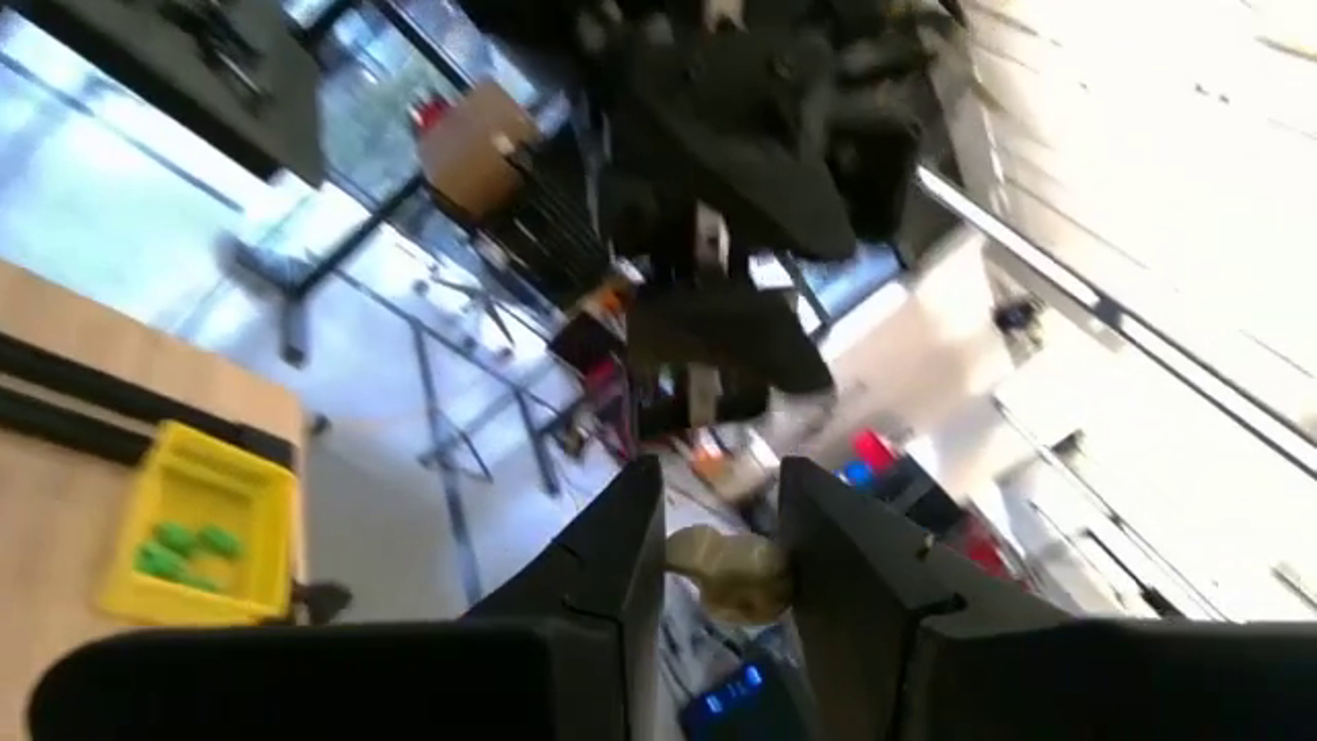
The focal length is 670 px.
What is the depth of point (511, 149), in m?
2.193
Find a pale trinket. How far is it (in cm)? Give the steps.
Position in the image: (735, 573)
Edge pixels: (721, 621), (734, 533)
Span in pixels = √((734 − 721)² + (621 − 533)²) = 89 px
Physical span ≈ 1.2 cm
Distance = focal length × physical span / span in pixels = 670 × 1.2 / 89 = 9.0 cm
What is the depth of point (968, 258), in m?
4.568
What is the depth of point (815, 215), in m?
0.147
